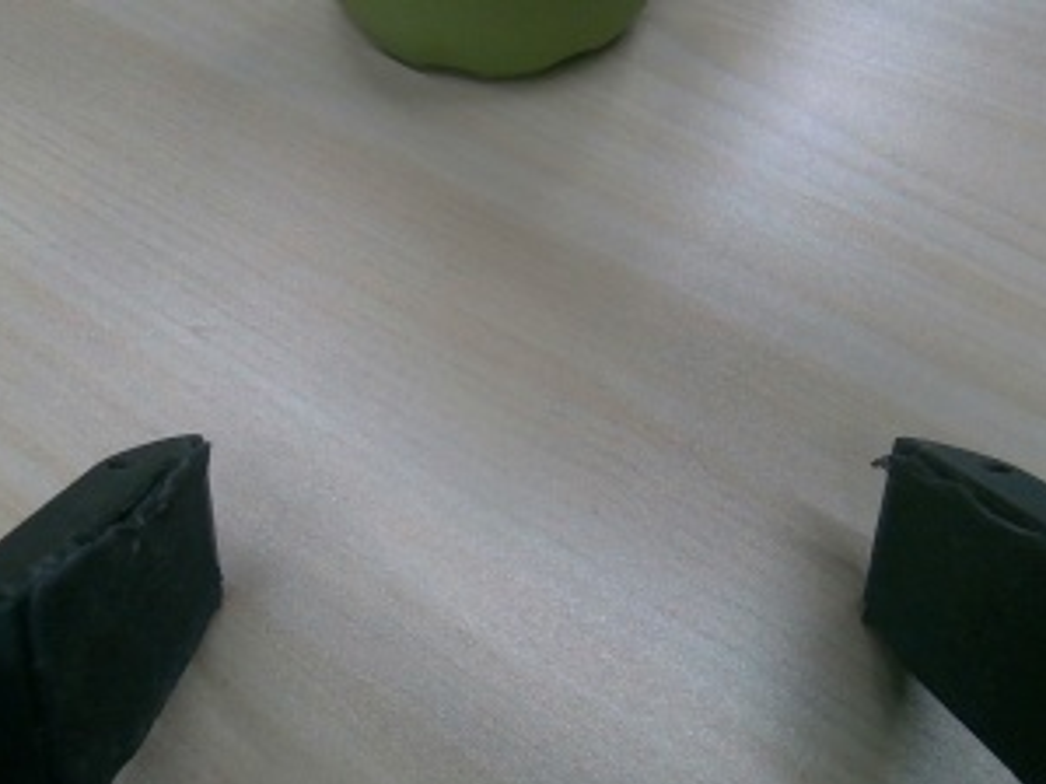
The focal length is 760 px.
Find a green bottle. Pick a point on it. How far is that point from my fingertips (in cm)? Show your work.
Where the fingertips would meet: at (531, 464), depth ~ 11.2 cm
Green bottle: at (495, 40), depth ~ 13.6 cm
Forward = object depth - fingertip depth = 13.6 - 11.2 = 2.4 cm
Right of the fingertips ~ -0.5 cm
Down from the fingertips ~ -7.5 cm
Straight-line distance = sqrt(forward**2 + right**2 + down**2) = sqrt(2.4**2 + (-0.5)**2 + (-7.5)**2) = 7.9 cm
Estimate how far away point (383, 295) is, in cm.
12.4
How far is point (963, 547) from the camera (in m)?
0.070
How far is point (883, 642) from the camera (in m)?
0.099
